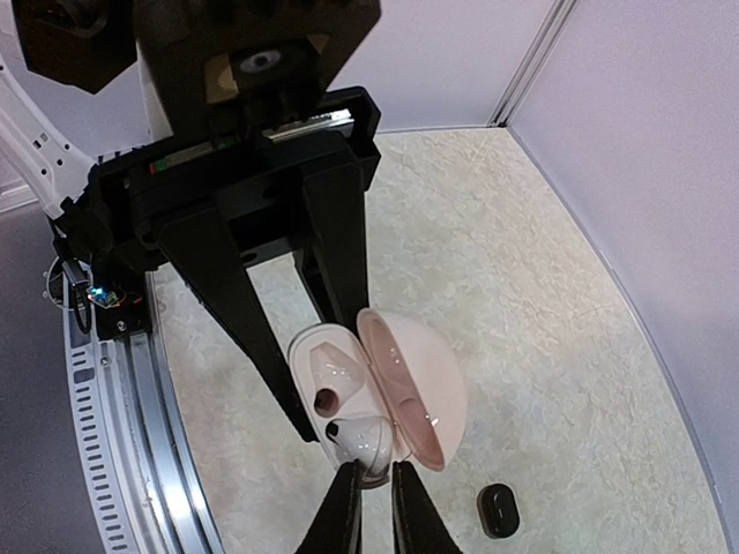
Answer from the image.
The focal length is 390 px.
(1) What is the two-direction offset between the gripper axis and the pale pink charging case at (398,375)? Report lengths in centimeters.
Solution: right by 0.6 cm, up by 2.3 cm
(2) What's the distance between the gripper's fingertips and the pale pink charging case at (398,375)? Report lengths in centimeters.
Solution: about 2.8 cm
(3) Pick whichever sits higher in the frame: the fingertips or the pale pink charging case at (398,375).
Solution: the pale pink charging case at (398,375)
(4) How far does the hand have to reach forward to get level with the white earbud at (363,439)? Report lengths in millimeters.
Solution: about 7 mm
